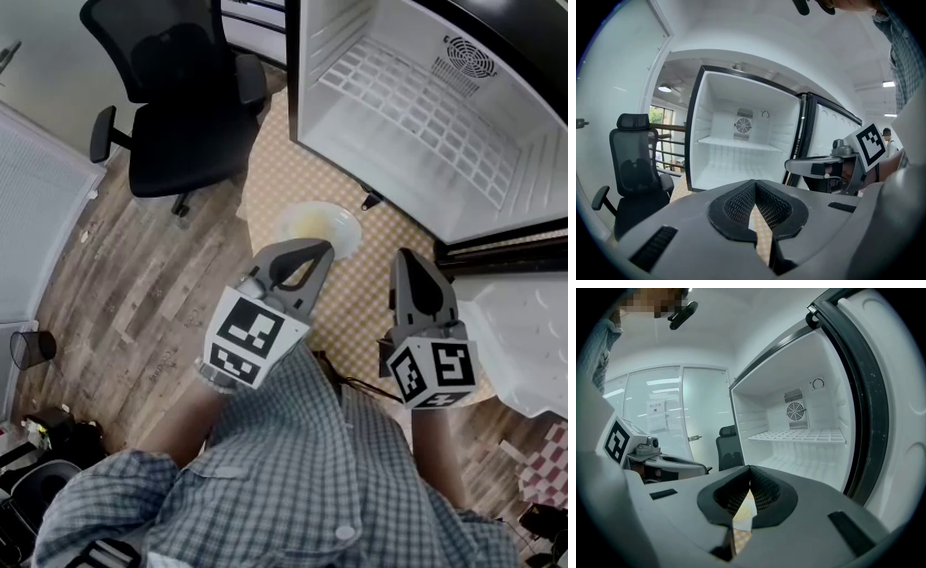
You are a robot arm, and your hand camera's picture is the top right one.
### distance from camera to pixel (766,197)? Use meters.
0.078

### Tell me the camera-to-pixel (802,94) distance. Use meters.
0.286

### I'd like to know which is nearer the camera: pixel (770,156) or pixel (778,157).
pixel (778,157)

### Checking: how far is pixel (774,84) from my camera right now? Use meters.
0.262

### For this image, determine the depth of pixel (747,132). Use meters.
0.473

